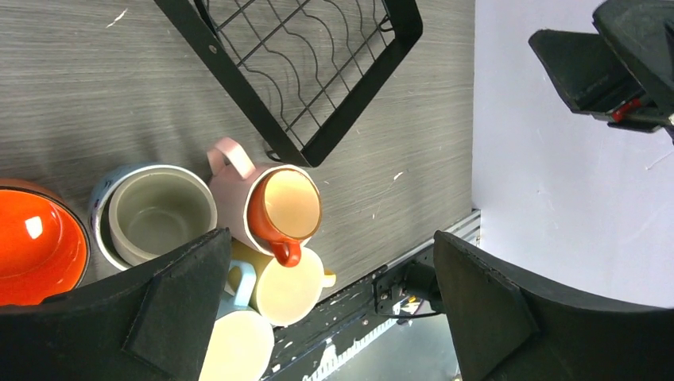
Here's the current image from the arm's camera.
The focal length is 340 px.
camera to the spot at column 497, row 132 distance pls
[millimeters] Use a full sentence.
The distance from the camera to the spot at column 497, row 132 is 764 mm.
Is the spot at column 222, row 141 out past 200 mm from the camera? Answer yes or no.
Yes.
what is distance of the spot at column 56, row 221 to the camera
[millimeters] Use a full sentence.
The z-distance from the camera to the spot at column 56, row 221 is 279 mm.
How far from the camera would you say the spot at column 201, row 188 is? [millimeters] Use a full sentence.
The scene depth at the spot at column 201, row 188 is 262 mm.
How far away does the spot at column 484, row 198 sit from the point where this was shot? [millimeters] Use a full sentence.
The z-distance from the camera to the spot at column 484, row 198 is 838 mm.
